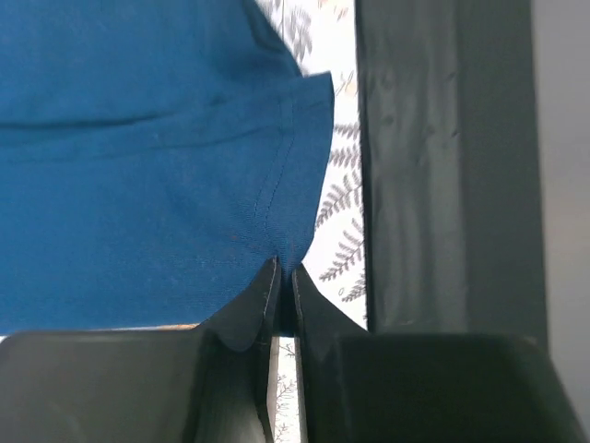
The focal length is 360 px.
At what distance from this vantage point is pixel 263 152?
0.20 metres

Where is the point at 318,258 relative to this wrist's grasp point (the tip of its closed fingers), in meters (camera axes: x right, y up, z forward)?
(0.021, -0.003, 0.079)

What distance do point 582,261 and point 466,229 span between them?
0.283 feet

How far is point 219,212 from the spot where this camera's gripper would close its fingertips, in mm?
65

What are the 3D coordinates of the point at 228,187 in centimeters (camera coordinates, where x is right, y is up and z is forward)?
(-3.3, 2.0, 19.8)

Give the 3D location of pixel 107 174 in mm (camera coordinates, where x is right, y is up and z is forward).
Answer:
(-103, 28, 205)

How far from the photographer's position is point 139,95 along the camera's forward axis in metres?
0.20

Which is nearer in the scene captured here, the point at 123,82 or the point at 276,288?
the point at 276,288

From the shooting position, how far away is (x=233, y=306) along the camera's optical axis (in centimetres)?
9.5

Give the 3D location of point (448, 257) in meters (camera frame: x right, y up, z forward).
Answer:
(0.105, -0.021, 0.236)

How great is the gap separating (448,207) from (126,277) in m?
0.20

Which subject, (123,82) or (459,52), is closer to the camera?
(123,82)

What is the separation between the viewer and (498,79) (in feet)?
0.79

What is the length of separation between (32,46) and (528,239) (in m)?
0.33

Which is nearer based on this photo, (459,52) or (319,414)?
(319,414)

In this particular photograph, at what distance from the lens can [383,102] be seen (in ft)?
0.77

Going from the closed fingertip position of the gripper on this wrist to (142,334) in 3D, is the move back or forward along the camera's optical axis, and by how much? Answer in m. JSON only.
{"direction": "back", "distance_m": 0.116}

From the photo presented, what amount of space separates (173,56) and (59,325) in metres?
0.17

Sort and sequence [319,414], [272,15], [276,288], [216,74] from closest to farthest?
[319,414]
[276,288]
[216,74]
[272,15]

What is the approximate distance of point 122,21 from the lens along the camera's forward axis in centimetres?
21.1

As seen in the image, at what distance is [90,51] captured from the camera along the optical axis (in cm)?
20.9

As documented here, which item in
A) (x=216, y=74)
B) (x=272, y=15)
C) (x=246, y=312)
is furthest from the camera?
(x=272, y=15)

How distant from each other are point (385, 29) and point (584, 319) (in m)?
0.24

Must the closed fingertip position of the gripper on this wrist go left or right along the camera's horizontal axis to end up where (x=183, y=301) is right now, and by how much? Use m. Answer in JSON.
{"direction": "left", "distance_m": 0.057}

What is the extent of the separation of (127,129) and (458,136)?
8.13 inches

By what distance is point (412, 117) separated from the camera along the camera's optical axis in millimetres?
235

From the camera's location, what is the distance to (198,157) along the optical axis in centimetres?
20.0
